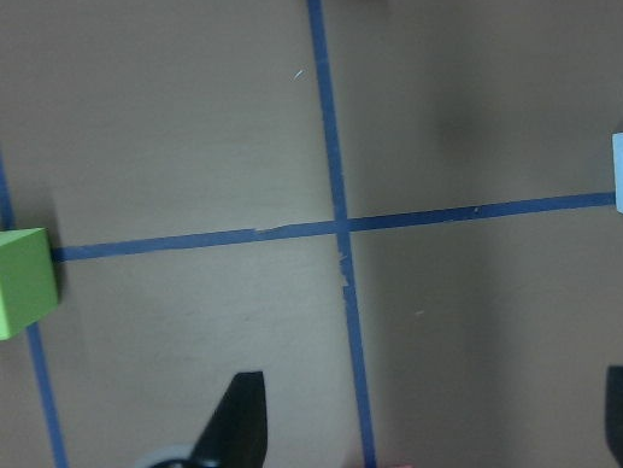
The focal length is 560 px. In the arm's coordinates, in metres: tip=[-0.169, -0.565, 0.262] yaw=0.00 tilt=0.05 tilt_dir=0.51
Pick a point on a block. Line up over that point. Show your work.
Block: pixel (28, 284)
Spot straight below the gripper: (392, 227)
Gap right in the picture ≈ -0.248 m
Gap up in the picture ≈ -0.026 m
Picture right, in the arm's axes = (cos(yaw), sin(yaw)) = (cos(0.00), sin(0.00)) = (1.000, 0.000)
Picture up, in the arm's axes = (-sin(yaw), cos(yaw)) = (0.000, 1.000)
Move = gap right * picture right + gap up * picture up = -0.248 * (1.000, 0.000) + (-0.026) * (0.000, 1.000) = (-0.248, -0.026) m
New position = tip + move = (-0.169, -0.565) + (-0.248, -0.026) = (-0.417, -0.591) m
Distance to move = sqrt((-0.248)^2 + (-0.026)^2) = 0.249 m
Lined up before the move (within 0.02 m)? 0.249 >= 0.02, so no
